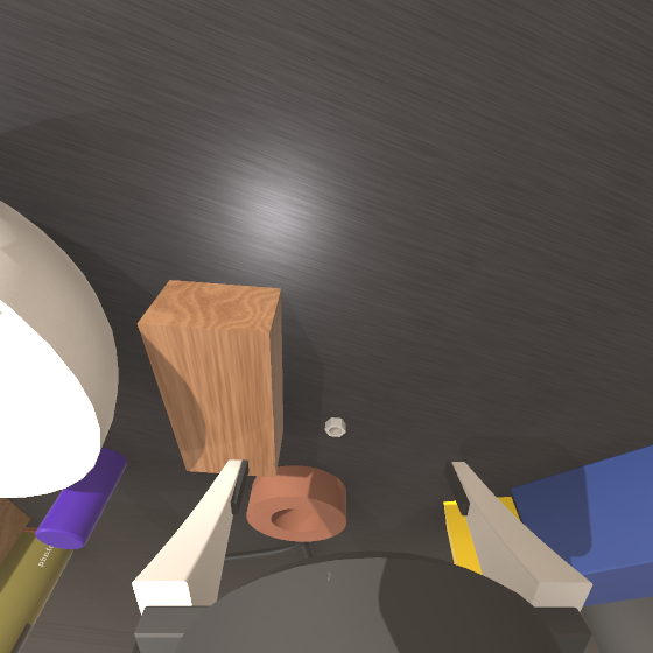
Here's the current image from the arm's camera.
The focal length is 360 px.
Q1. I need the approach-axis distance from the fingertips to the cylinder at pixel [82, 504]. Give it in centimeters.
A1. 3.5 centimeters.

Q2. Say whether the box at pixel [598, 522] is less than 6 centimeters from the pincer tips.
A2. Nope.

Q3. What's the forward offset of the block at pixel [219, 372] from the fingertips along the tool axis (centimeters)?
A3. 1.0 centimeters.

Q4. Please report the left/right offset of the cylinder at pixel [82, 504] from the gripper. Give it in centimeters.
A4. Left 13.7 centimeters.

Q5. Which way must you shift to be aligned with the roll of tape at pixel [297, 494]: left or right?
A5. Left.

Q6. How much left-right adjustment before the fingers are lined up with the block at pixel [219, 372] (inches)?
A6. Left 1.8 inches.

